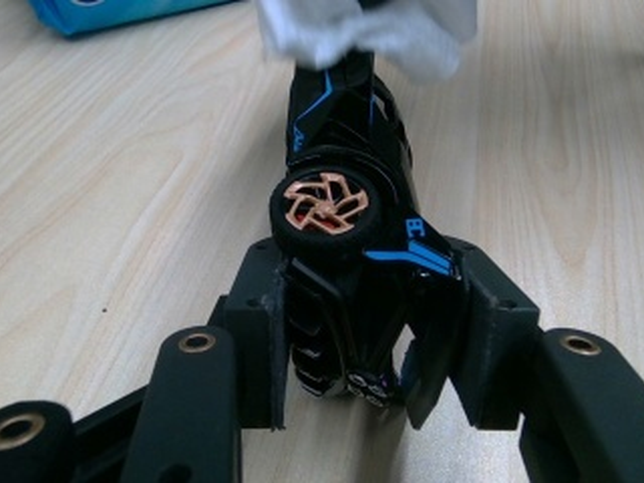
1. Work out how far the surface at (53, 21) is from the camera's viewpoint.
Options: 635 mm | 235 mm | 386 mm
235 mm
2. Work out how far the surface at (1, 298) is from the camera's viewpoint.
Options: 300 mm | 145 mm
145 mm
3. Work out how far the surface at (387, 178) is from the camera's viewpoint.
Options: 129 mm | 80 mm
80 mm
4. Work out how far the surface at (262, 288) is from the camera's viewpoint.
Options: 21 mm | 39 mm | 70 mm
70 mm
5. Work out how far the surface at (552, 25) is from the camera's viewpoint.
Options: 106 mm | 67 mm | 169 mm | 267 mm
267 mm
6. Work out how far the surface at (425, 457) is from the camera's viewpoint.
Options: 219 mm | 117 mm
117 mm
